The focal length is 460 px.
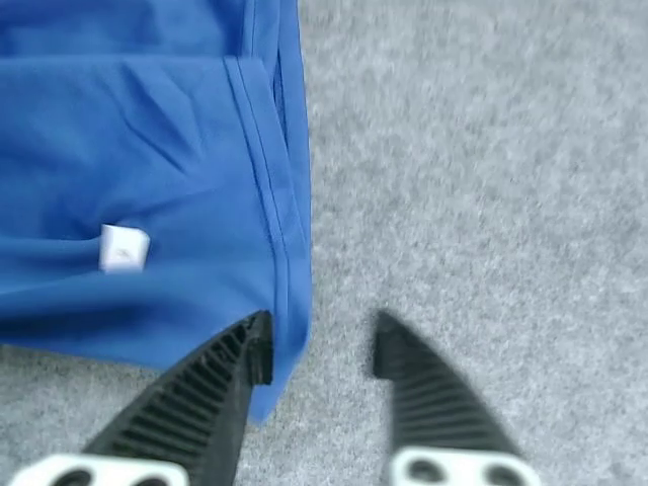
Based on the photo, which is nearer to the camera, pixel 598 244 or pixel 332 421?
pixel 332 421

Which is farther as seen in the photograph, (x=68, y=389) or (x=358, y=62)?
(x=358, y=62)

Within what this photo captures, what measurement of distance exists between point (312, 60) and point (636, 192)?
0.180 meters

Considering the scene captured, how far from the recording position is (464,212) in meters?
0.226

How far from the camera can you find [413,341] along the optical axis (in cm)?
11.1

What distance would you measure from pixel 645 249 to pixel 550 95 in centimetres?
9.3

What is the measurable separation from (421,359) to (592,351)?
0.164 metres

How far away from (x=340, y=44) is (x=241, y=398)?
0.188 meters

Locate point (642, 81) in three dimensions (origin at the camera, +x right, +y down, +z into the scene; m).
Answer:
(0.178, -0.085, 0.251)

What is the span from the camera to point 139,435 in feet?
0.269

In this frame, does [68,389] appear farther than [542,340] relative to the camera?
No

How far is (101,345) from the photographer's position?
0.178 metres

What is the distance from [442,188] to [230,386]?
0.529 ft

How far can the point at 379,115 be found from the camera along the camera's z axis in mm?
229

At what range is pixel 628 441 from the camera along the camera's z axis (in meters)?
0.218

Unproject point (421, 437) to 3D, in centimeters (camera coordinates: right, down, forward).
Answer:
(1.9, 3.6, 8.3)

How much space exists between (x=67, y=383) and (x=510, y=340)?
19.9 centimetres

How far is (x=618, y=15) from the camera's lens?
10.08 inches

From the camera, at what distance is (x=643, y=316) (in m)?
0.229

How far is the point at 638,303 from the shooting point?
230 millimetres

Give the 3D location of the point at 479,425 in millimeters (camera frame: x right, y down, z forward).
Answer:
(30, 34, 84)
